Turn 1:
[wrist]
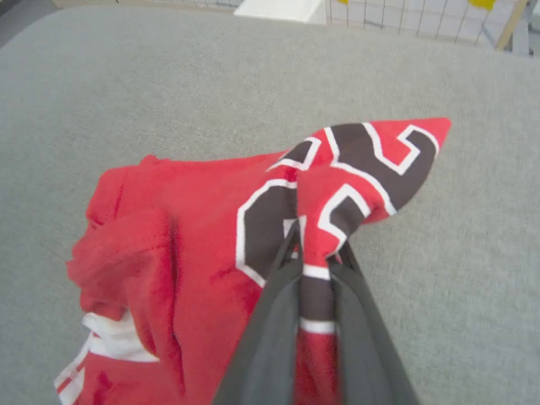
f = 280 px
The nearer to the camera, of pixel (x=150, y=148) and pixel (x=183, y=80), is pixel (x=150, y=148).
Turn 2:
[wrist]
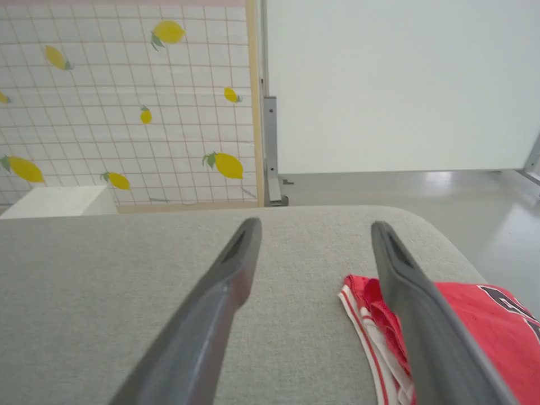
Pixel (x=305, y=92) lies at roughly 0.930 m from the camera.
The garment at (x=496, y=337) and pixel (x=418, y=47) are 0.945 m apart.
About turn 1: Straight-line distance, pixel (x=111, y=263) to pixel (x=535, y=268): 0.241 m.
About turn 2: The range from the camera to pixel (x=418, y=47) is 0.845 m.
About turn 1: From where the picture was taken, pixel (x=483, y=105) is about 0.222 m away.
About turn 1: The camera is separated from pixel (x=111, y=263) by 0.137 m.
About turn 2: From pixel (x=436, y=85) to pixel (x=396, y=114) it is 0.165 m.
